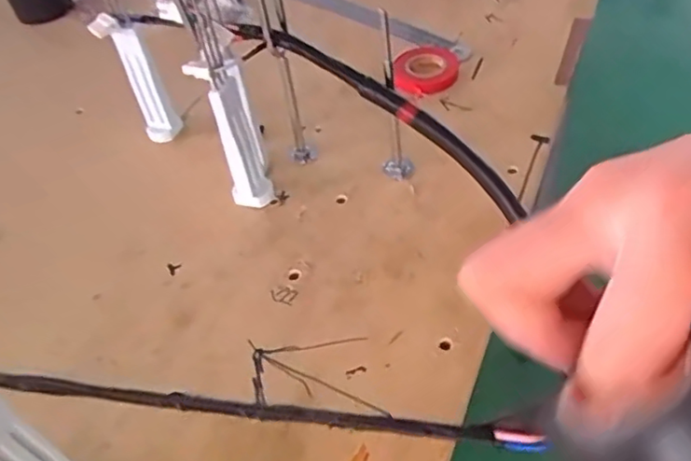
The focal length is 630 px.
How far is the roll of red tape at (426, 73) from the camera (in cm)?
56.5
